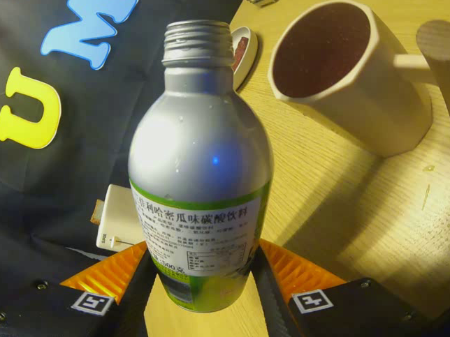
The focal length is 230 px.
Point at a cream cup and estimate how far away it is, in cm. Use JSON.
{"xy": [365, 95], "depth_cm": 9.3}
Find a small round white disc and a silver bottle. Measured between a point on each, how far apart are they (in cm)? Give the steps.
Small round white disc: at (245, 56), depth ≈ 39.8 cm
Silver bottle: at (201, 151), depth ≈ 7.6 cm
Offset across the image ≈ 22.5 cm
Depth offset = 39.8 - 7.6 = 32.2 cm
Distance = sqrt(offset across the image^2 + depth offset^2) = sqrt(22.5^2 + 32.2^2) = 39.3 cm
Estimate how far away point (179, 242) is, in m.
0.089
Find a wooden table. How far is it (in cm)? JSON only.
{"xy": [379, 213], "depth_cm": 14.0}
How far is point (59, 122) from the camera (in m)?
0.685
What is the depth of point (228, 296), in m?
0.120
